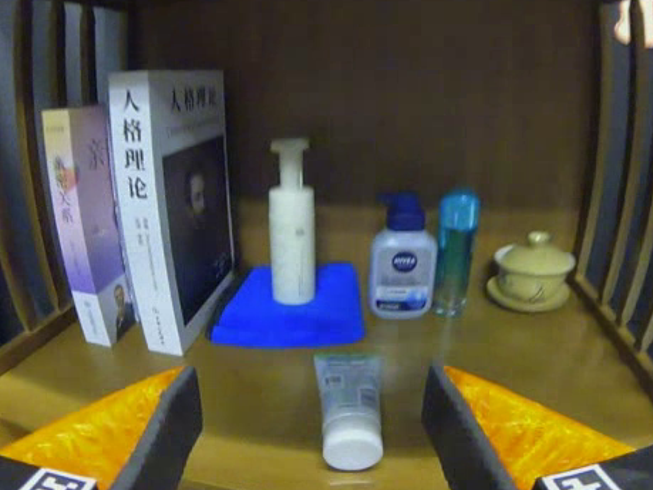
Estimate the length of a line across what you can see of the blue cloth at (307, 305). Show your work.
Actual size ≈ 12.6 cm
Endpoints: (225, 310), (360, 302)
Apparent size = √((360 − 225)² + (310 − 302)²) = 135 px
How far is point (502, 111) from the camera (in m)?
0.460
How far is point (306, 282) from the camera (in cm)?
44.0
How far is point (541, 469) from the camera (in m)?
0.076
